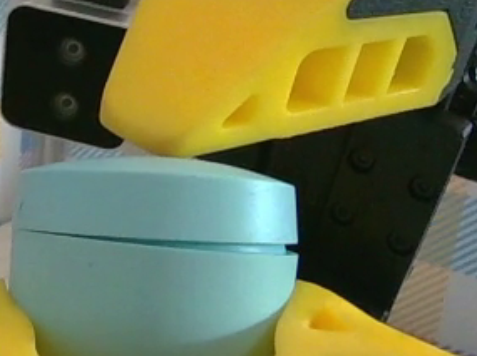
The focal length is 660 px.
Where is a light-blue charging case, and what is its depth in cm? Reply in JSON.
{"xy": [153, 269], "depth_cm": 7.2}
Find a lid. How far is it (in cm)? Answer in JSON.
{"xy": [168, 199], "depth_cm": 7.4}
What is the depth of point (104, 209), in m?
0.075
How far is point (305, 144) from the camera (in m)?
0.165
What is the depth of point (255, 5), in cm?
9.6
